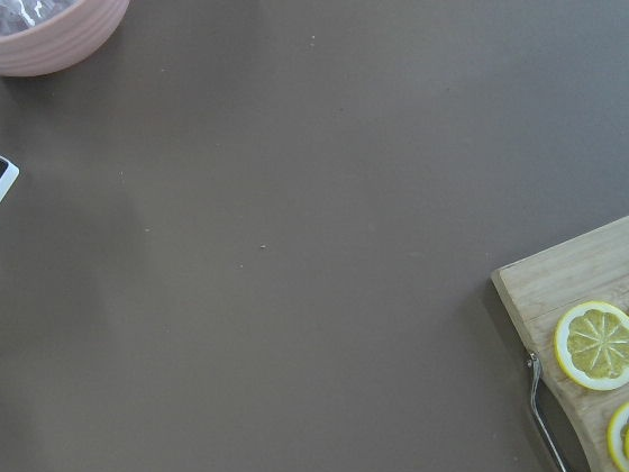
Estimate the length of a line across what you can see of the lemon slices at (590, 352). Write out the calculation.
Actual span ≈ 5.9 cm
Edges: (590, 301), (590, 389)
Apparent span = 389 − 301 = 88 px
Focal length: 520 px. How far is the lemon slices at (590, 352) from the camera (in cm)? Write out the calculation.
Distance = focal length × actual span ÷ apparent span = 520 × 5.9 ÷ 88 = 34.9 cm
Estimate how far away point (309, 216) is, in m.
0.400
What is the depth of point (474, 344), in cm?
37.5
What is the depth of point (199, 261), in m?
0.396
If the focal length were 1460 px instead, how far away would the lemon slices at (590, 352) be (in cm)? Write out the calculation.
Distance = focal length × actual span ÷ apparent span = 1460 × 5.9 ÷ 88 = 97.9 cm
